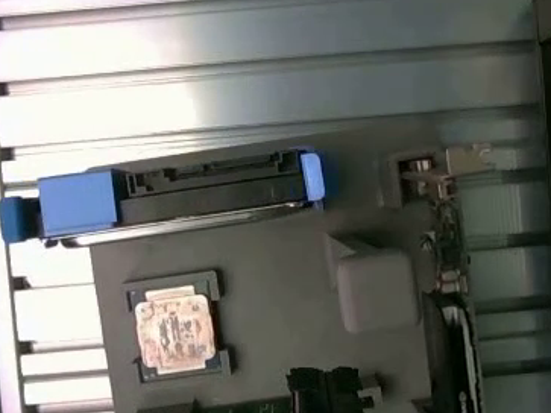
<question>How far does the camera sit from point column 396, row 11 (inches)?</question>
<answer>14.2 inches, roughly.</answer>
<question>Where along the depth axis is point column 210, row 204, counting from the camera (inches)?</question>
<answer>Somewhere near 8.3 inches.</answer>
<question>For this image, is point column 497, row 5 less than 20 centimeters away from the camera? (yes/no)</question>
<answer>no</answer>
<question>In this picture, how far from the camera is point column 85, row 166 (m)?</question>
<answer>Maybe 0.366 meters.</answer>
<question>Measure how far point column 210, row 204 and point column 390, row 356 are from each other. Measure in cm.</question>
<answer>About 19.5 centimeters, straight-line.</answer>
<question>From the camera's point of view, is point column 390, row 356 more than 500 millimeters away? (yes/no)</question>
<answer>no</answer>
